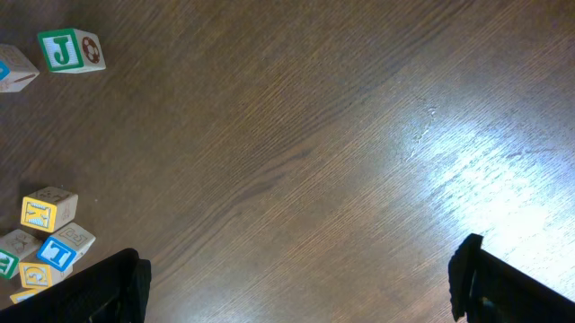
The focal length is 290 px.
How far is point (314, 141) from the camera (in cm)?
28.6
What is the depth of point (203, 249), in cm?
31.7
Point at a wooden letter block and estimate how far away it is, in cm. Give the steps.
Position in the image: (19, 72)
Edges: (19, 51), (19, 91)
Size in pixels = 91 - 51 = 40 px
Real size ≈ 3.5 cm
Distance = focal length * real size / size in pixels = 290 * 3.5 / 40 = 25.4 cm
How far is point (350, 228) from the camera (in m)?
0.311
